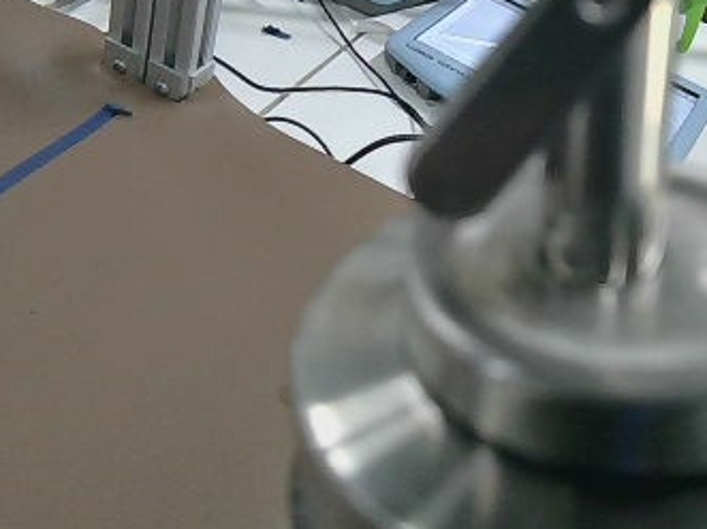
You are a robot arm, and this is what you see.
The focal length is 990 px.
viewer distance to the surface at x=221, y=321 (inches): 21.3
the surface at x=383, y=139/the surface at x=304, y=493 farther from lens: surface at x=383, y=139
the surface at x=676, y=280 depth (from camera) (inches): 5.2
dist the surface at x=114, y=363 to the surface at x=622, y=188 (inches): 16.3
range the surface at x=383, y=139 to the surface at x=304, y=493 (inches): 28.8
viewer distance to the surface at x=622, y=188 (inches): 5.0
